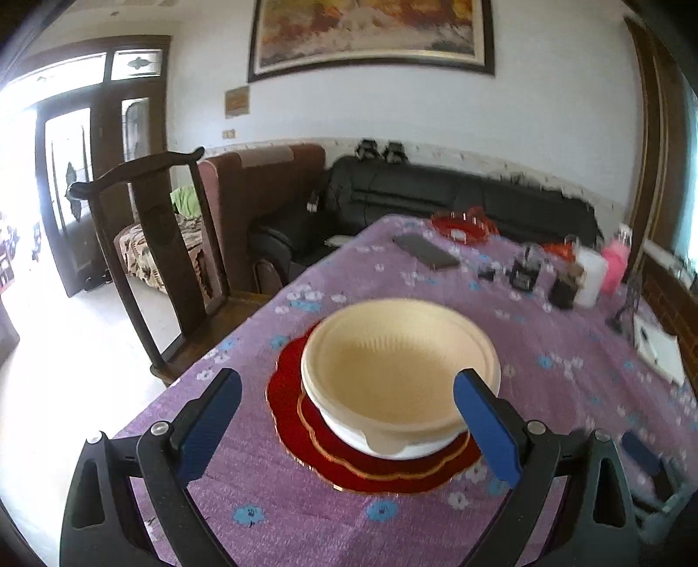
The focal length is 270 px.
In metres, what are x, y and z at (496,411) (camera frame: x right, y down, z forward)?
(0.050, 0.040, 0.075)

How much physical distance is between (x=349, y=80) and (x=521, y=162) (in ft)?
4.234

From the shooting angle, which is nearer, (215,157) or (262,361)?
(262,361)

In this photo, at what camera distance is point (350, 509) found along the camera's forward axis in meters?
0.155

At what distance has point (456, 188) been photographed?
1.383 meters

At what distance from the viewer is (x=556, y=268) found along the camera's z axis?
21.27 inches

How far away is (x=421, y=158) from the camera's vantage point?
1.568m

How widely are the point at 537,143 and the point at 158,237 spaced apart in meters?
1.978

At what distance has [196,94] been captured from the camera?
6.069 feet

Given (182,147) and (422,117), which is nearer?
(422,117)

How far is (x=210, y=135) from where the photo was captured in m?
2.063

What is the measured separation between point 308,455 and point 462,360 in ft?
0.472

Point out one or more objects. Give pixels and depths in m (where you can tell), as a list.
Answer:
- bright glass door (66, 183)
- bowl (399, 362): 0.242 m
- dark wooden chair (144, 244)

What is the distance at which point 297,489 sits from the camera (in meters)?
0.168

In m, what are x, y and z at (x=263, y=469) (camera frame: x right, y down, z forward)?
(-0.071, 0.147, 0.181)

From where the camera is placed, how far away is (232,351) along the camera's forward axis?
28.8cm

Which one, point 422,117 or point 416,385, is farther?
point 422,117

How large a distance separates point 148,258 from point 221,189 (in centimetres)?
102.7
